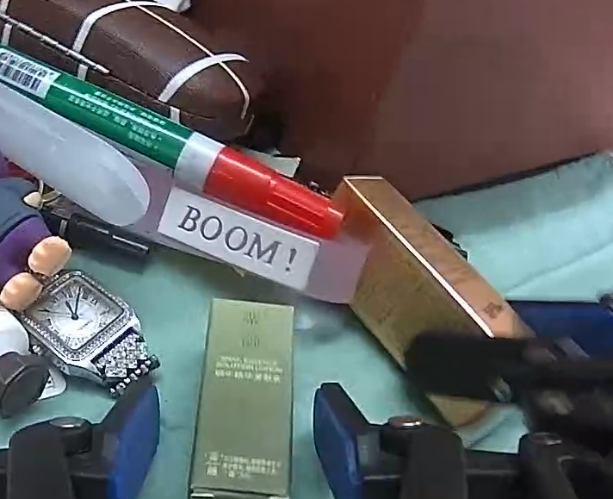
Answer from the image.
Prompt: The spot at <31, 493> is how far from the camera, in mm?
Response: 76 millimetres.

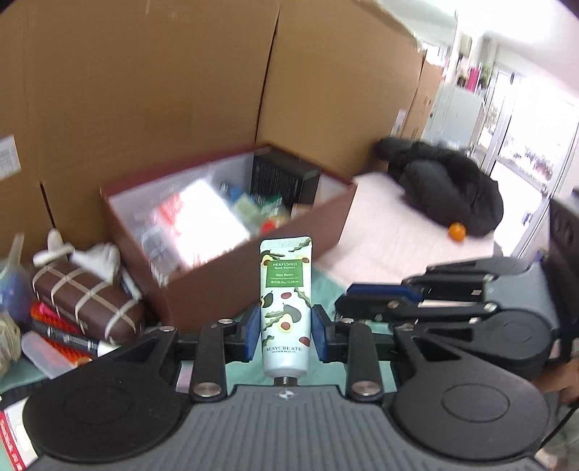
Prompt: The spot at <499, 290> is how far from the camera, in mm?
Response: 147 millimetres.

